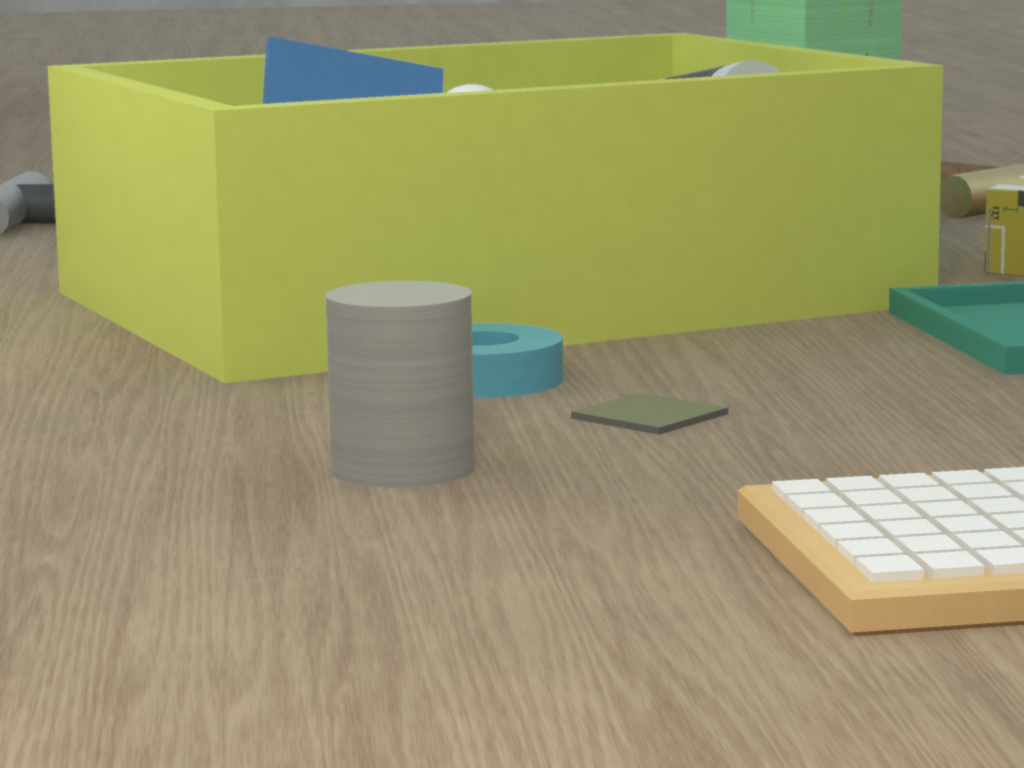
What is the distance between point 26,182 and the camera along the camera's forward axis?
1.579 meters

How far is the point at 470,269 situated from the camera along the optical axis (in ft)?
3.752

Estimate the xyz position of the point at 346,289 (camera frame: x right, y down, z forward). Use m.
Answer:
(-0.062, -0.036, 0.941)

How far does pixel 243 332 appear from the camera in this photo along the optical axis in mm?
1100

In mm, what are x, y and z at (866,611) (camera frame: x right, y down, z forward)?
(105, 67, 738)

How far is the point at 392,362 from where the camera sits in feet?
2.983

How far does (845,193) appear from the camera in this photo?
1226 millimetres

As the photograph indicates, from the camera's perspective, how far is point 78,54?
9.300 ft

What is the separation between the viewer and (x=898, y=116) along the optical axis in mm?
1231

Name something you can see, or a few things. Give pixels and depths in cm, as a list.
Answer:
- tile (649, 413): 101.8 cm

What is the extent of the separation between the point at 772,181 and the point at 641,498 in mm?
346

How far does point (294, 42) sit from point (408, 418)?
0.405m

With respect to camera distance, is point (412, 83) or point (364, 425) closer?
point (364, 425)

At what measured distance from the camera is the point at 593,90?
115.4 centimetres

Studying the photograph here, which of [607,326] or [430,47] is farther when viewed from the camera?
[430,47]

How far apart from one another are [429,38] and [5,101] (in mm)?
778

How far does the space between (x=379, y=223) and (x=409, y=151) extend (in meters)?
0.035

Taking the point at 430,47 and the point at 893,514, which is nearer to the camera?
the point at 893,514
